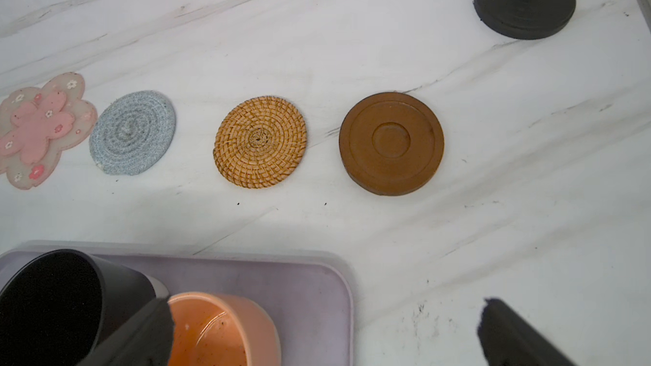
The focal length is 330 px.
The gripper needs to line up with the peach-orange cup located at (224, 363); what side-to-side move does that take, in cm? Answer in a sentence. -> Measured sideways from the fingers, the position of the peach-orange cup located at (224, 363) is 8.6cm left.
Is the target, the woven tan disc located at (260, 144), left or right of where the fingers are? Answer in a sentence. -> To bring the tool in line with the woven tan disc located at (260, 144), nudge it left.
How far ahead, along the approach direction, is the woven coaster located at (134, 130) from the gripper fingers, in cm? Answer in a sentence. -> In the pointing direction, the distance still to close between the jaws and the woven coaster located at (134, 130) is 29.1cm.
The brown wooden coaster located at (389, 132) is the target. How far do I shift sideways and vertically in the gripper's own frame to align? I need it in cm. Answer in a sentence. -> The alignment correction needed for the brown wooden coaster located at (389, 132) in the gripper frame is 6.6cm right and 6.4cm down.
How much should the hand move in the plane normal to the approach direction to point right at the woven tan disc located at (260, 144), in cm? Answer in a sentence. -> The alignment correction needed for the woven tan disc located at (260, 144) in the gripper's frame is 7.6cm left and 8.2cm down.
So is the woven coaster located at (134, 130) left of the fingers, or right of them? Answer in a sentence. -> To center on the woven coaster located at (134, 130), the arm must translate left.
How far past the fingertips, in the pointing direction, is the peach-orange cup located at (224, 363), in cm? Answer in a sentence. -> Counting only the direction the gripper points, the peach-orange cup located at (224, 363) is ahead of the jaw tips by 10.4cm.
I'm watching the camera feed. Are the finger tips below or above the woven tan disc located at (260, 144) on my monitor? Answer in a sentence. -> In the photo, the finger tips are below the woven tan disc located at (260, 144).
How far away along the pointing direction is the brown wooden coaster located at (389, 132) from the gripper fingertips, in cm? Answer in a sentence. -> For the fingertips to be even with the brown wooden coaster located at (389, 132), the arm must advance 25.4cm.
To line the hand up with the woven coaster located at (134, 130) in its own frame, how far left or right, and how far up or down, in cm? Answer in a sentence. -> To line the gripper up with the woven coaster located at (134, 130) in its own frame, it should move 23.4cm left and 8.1cm down.
